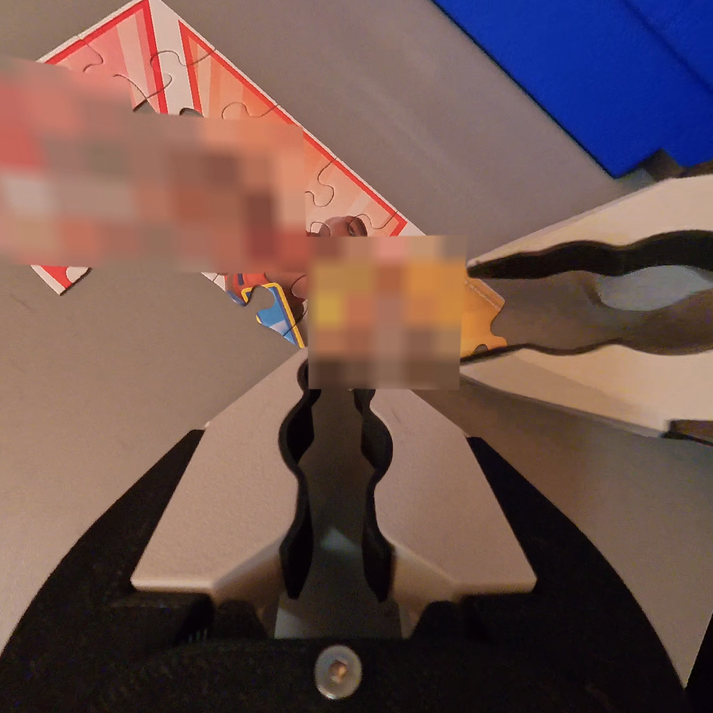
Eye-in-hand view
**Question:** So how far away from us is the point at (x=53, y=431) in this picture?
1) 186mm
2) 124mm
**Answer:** 2

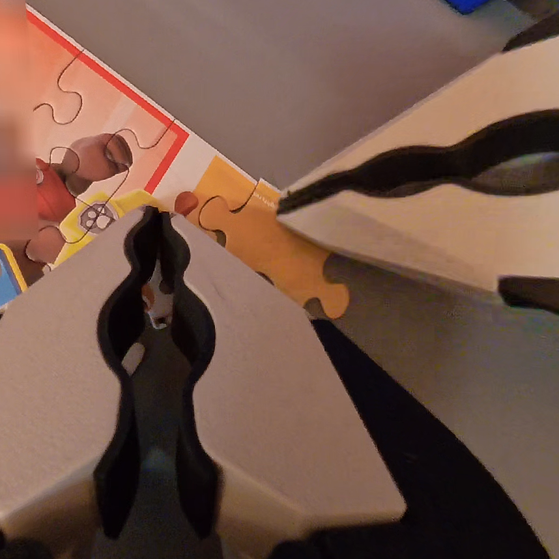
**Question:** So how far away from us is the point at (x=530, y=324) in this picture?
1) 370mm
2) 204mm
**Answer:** 2

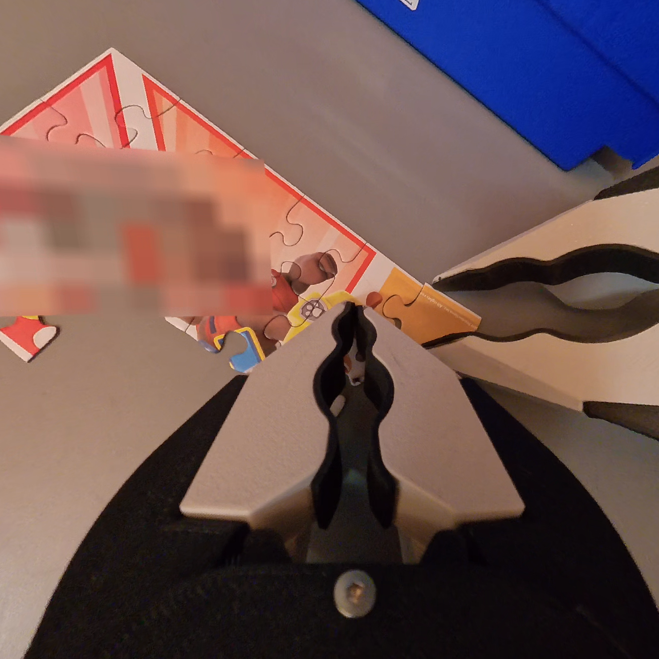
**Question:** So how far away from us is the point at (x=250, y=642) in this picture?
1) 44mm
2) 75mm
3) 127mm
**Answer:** 1

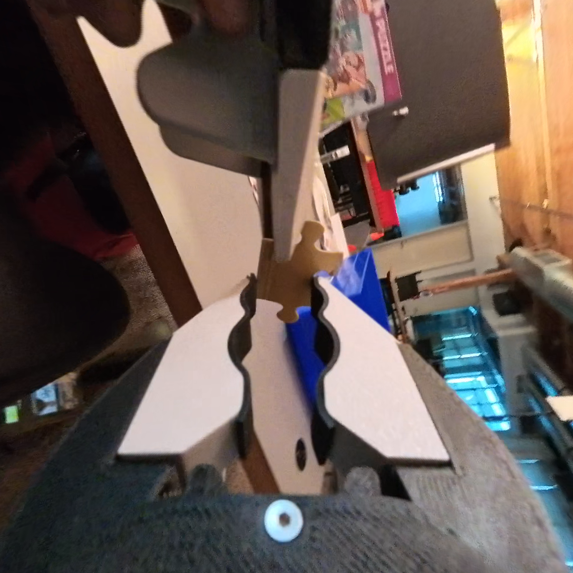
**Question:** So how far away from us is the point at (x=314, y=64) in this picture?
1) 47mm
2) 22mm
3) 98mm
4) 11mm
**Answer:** 3

